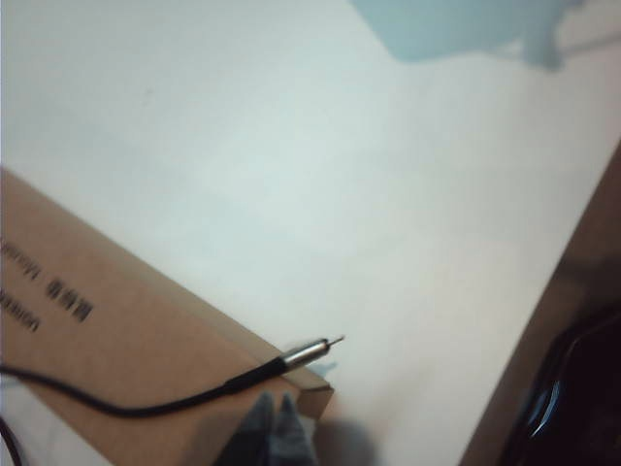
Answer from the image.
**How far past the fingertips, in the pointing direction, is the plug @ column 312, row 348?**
6.5 cm

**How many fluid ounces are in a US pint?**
16 fluid ounces

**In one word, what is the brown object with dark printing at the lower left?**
Box

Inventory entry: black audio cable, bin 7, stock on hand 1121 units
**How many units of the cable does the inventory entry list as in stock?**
1121 units

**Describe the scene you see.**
You are looking at a pale surface with a brown cardboard box at the lower left, and a black cable with a metal tip lies across the box. A light blue shape is at the top right, and a dark glossy object sits at the lower right. Part of what looks like your gripper shows at the bottom edge.

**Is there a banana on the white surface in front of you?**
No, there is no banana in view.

